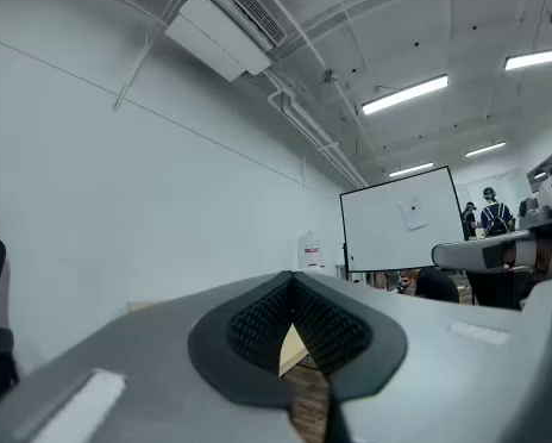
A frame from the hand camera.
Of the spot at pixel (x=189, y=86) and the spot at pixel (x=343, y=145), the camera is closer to the spot at pixel (x=189, y=86).
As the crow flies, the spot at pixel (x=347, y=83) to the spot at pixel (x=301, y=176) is 5 feet.
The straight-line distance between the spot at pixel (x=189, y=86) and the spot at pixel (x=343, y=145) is 10 feet.
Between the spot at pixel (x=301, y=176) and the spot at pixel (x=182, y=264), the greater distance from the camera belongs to the spot at pixel (x=301, y=176).
